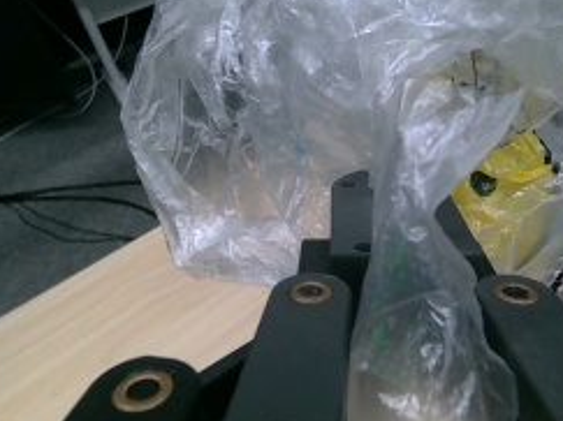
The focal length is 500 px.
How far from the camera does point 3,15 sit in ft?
5.027

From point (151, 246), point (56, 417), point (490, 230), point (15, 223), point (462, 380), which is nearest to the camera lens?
point (462, 380)

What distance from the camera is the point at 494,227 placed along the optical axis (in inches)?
4.69

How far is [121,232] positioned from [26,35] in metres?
0.689

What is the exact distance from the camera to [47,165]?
1.735 m

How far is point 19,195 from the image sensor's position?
1.650 metres

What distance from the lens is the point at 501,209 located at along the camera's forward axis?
0.392 ft

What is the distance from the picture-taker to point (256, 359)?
0.063 m

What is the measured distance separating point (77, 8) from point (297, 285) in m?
1.955

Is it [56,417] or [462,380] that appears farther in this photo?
[56,417]

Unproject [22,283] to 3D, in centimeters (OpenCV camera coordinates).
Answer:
(-67.2, 18.9, 140.5)

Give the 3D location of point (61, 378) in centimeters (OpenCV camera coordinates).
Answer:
(-17.9, 13.8, 44.3)

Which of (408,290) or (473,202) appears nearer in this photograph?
(408,290)

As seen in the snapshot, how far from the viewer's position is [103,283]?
0.507 meters

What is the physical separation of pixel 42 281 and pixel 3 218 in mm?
325

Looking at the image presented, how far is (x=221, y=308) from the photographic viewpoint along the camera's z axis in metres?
0.458

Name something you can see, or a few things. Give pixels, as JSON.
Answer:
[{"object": "clear bag", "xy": [374, 107]}]

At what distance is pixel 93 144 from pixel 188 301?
144.6 cm
